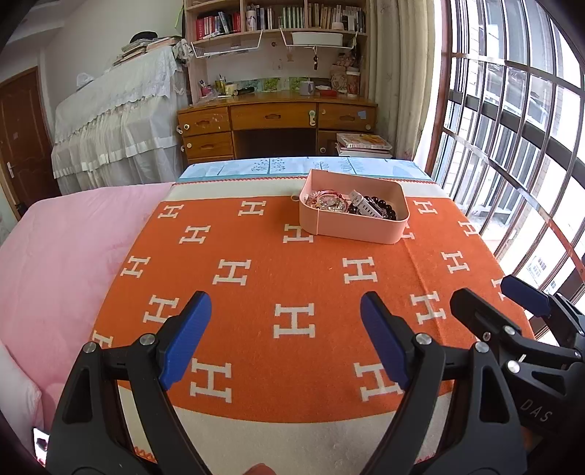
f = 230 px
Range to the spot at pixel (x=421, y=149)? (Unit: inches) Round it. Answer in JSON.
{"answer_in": 30}
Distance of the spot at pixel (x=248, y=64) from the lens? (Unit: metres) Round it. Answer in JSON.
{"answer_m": 1.36}
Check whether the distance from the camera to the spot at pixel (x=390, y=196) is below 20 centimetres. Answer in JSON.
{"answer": false}
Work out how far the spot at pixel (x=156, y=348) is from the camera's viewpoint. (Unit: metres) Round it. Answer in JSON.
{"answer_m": 0.07}
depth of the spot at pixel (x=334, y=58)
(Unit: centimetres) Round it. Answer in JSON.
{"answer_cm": 130}
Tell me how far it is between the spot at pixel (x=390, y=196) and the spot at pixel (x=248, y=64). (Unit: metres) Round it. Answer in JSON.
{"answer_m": 1.62}
